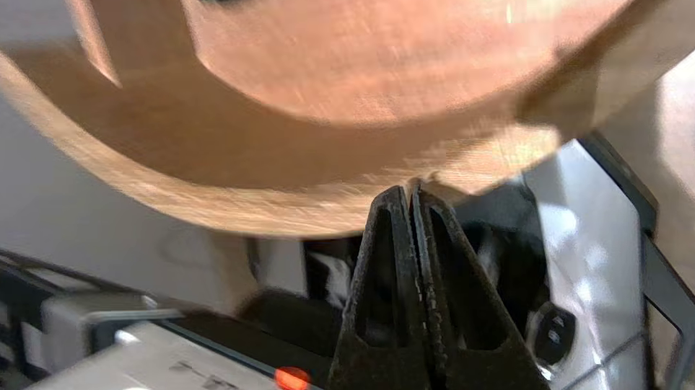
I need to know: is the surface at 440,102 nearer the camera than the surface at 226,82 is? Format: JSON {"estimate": true}
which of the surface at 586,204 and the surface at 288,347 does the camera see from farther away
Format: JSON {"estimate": "surface at 586,204"}
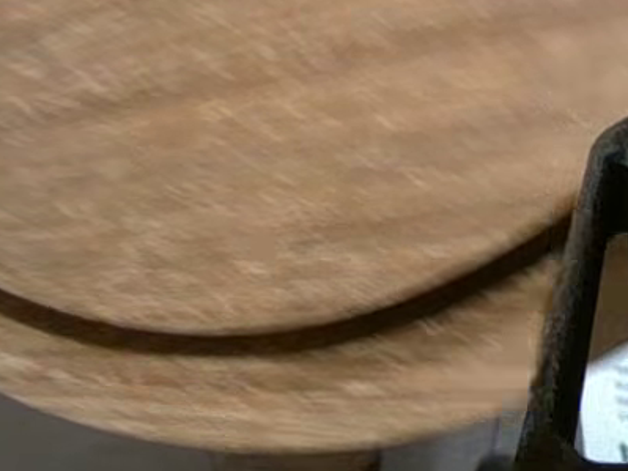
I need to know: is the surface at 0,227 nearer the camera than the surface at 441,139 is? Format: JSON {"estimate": false}
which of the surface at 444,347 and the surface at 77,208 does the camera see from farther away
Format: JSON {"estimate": "surface at 77,208"}
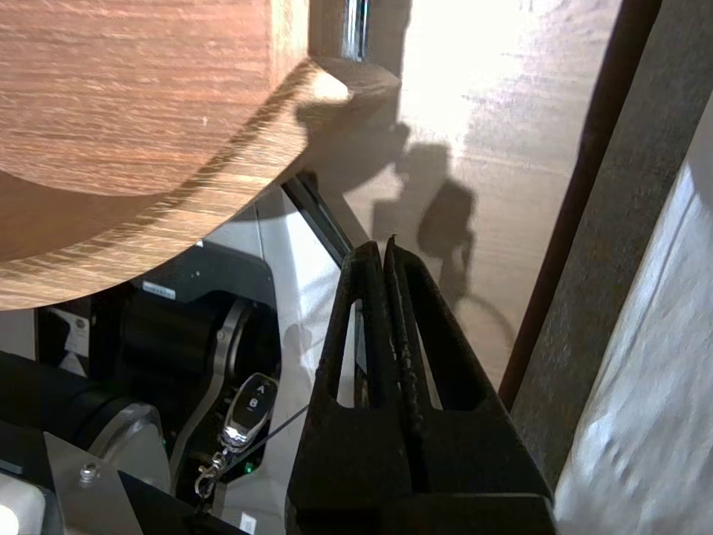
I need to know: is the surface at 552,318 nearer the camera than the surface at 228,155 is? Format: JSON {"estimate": false}
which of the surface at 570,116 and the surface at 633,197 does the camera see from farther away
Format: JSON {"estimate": "surface at 570,116"}
